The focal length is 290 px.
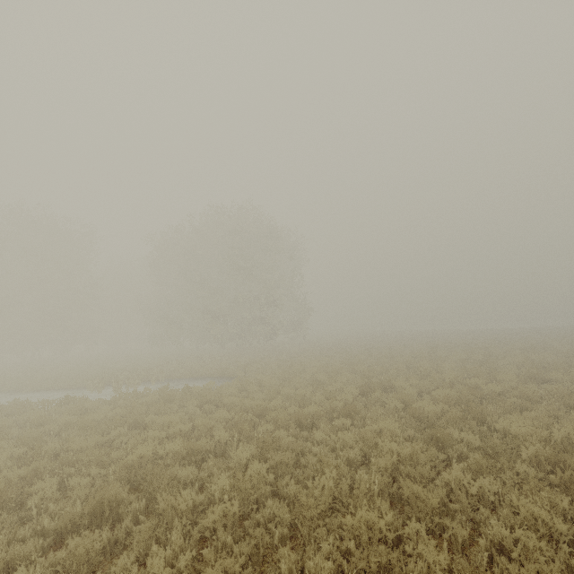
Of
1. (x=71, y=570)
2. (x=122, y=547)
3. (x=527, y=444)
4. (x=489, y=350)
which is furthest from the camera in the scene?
(x=489, y=350)

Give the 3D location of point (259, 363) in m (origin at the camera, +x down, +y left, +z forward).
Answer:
(5.66, 2.02, 21.19)

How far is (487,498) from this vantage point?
478cm

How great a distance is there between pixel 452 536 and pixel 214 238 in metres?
32.5

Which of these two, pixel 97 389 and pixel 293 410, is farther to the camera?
pixel 97 389

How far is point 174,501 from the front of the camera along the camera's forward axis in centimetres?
464

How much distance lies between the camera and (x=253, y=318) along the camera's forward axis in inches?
1248

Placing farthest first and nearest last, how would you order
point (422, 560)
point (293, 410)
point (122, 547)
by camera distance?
point (293, 410), point (122, 547), point (422, 560)

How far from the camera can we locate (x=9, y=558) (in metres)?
3.96

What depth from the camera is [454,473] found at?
5.03 meters

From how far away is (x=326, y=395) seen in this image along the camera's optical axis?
10828mm

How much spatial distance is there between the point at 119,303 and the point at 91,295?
13.6m

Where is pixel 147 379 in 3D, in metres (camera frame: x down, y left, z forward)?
(6.24, 9.37, 19.28)

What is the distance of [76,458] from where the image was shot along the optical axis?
266 inches

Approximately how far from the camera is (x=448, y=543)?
13.8 feet

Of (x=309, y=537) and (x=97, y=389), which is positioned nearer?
(x=309, y=537)

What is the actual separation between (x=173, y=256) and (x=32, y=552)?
105 ft

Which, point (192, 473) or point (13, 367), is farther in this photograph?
point (13, 367)

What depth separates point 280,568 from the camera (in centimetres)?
373

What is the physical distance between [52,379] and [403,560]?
23589 millimetres

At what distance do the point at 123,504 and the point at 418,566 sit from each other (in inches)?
192

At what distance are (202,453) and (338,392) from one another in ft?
19.4

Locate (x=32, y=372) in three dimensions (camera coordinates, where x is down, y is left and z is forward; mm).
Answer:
(6864, 20377, 23000)
